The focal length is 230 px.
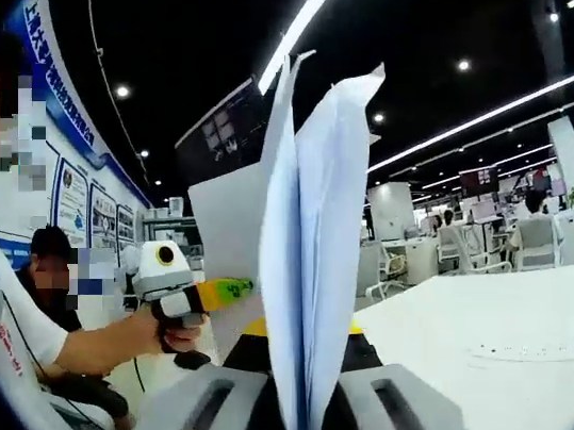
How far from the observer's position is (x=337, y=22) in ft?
5.078

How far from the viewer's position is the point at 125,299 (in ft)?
7.054

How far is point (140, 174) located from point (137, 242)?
1494mm

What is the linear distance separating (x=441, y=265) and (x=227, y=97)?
12.533 ft

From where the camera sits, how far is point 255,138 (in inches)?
28.74

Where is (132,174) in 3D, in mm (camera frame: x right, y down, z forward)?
(-3108, -797, 3661)

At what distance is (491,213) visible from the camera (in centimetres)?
194.0

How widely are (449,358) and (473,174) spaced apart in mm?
2767

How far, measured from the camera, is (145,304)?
227 millimetres

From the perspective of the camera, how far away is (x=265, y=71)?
176.5 centimetres

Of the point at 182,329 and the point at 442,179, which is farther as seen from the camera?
the point at 442,179

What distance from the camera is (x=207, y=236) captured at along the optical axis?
209 millimetres

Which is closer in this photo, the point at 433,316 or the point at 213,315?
the point at 213,315

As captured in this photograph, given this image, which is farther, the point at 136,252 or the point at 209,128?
the point at 209,128

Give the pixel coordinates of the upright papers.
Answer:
[306, 273]

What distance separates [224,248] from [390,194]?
611.2cm

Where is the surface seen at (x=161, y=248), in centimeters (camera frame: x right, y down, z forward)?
(-16.1, 4.3, 25.3)

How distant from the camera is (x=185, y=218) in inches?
175.55
